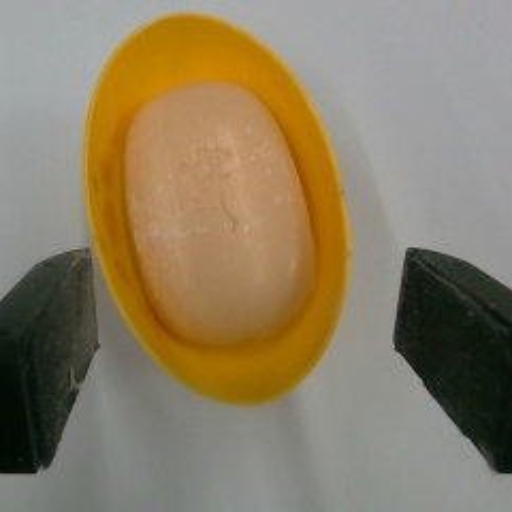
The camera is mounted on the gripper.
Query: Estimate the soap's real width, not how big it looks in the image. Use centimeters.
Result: About 5.5 cm.
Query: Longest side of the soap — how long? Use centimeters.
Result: About 8.8 cm.
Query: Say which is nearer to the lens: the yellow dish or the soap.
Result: The soap.
